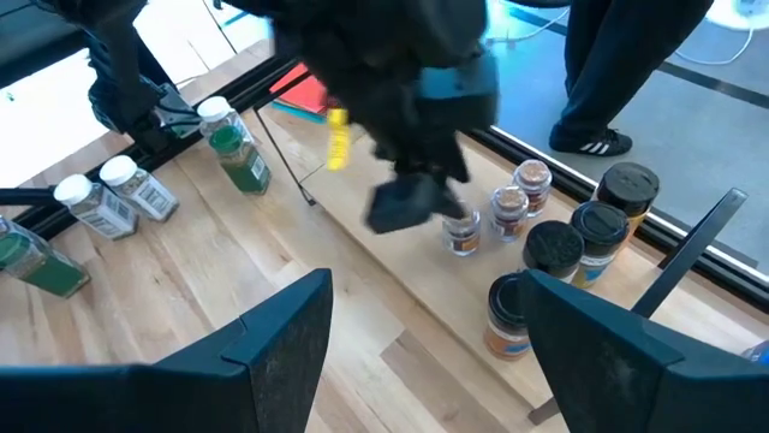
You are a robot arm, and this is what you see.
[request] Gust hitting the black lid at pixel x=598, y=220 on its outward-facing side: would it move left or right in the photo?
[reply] left
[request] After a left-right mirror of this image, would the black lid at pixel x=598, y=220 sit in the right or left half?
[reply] left
